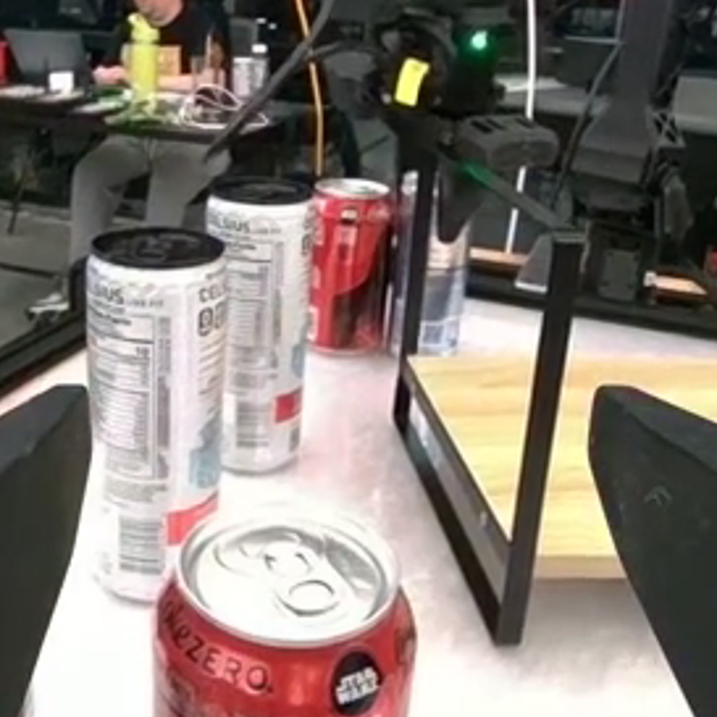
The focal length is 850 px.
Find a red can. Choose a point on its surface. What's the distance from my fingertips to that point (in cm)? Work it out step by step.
Where the fingertips would meet: at (335, 418), depth ≈ 11.0 cm
Red can: at (284, 631), depth ≈ 20.8 cm
Forward = object depth − fingertip depth = 20.8 − 11.0 = 9.8 cm
Right of the fingertips ≈ -0.3 cm
Down from the fingertips ≈ 7.0 cm
Distance = √(forward² + right² + down²) = √(9.8² + (-0.3)² + 7.0²) = 12.0 cm
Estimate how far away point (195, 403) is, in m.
0.35
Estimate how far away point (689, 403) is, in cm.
48.1
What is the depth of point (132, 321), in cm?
33.1
